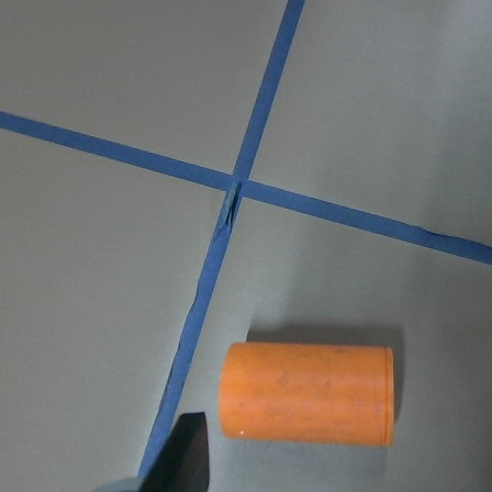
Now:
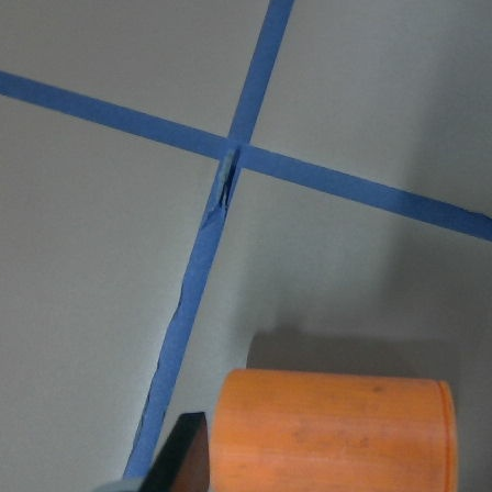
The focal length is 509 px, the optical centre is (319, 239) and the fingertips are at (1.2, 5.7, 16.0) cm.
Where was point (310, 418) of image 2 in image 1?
[290, 369]
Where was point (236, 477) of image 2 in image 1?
[236, 413]
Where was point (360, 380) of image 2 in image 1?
[329, 346]
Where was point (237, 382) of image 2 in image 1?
[238, 349]
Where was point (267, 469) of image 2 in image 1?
[259, 406]
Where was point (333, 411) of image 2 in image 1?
[306, 364]
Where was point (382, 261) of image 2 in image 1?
[348, 264]
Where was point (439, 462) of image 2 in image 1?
[381, 398]
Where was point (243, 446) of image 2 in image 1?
[241, 391]
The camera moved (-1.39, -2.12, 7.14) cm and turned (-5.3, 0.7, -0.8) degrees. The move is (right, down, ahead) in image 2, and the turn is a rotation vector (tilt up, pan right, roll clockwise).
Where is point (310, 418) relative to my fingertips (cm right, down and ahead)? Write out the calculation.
Same point in image 1: (290, 369)
Lens distortion: small
Corrected for the turn = (290, 369) rotated by (5.3, -0.7, 0.8) degrees = (283, 319)
Parallax in y = 319 − 418 = -99 px
Pixels from centre = 319 − 239 = 80 px
Depth = (focal length × move down − pixels from centre × move ahead) / parallax = (509 × (-2.12) − 80 × 7.14) / (-99) = (-1079.08 − 571.2) / (-99) = -1650.28 / (-99) = 16.7 cm
Right of the camera = (x − centre x) × depth / focal length = (310 − 319) × 16.7 / 509 = -0.3 cm
Down from the camera = (y − centre y) × depth / focal length = (418 − 239) × 16.7 / 509 = 5.9 cm
Offset = (right, down, depth) − fingertips = (-0.3, 5.9, 16.7) − (1.2, 5.7, 16.0) = (-1.5, 0.2, 0.7) cm
Would closing now pinch that exact spot? maybe
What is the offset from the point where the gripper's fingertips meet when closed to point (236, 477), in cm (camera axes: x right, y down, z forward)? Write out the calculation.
Same point in image 1: (236, 413)
Lens distortion: small
Corrected for the turn = (236, 413) rotated by (5.3, -0.7, 0.8) degrees = (230, 361)
Parallax in y = 361 − 477 = -116 px
Pixels from centre = 361 − 239 = 122 px
Depth = (focal length × move down − pixels from centre × move ahead) / parallax = (509 × (-2.12) − 122 × 7.14) / (-116) = (-1079.08 − 871.08) / (-116) = -1950.16 / (-116) = 16.8 cm
Right of the camera = (x − centre x) × depth / focal length = (236 − 319) × 16.8 / 509 = -2.7 cm
Down from the camera = (y − centre y) × depth / focal length = (477 − 239) × 16.8 / 509 = 7.9 cm
Offset = (right, down, depth) − fingertips = (-2.7, 7.9, 16.8) − (1.2, 5.7, 16.0) = (-3.9, 2.2, 0.8) cm
Would closing now pinch that exact spot? no
